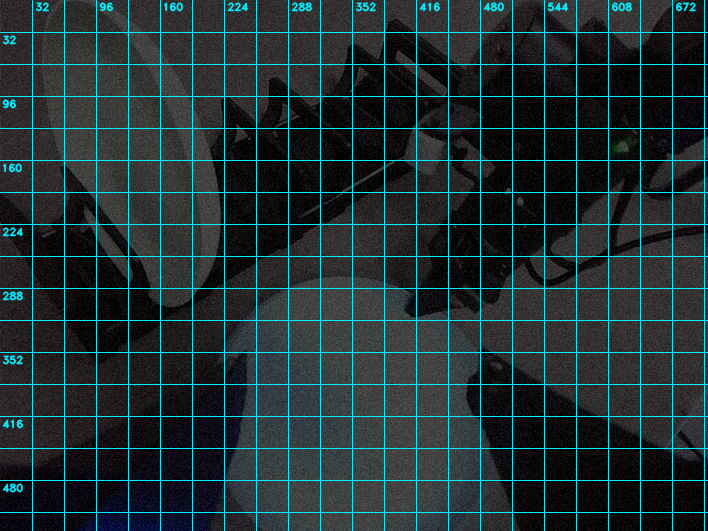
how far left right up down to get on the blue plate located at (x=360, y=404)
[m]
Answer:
0.002 meters to the left, 0.152 meters down.
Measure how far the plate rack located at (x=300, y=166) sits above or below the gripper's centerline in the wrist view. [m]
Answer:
0.007 meters up.
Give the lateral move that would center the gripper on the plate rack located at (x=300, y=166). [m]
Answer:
0.049 meters to the left.
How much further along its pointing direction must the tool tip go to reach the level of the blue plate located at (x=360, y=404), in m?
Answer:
0.194 meters.
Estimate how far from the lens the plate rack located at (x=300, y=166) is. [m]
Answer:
0.393 meters.
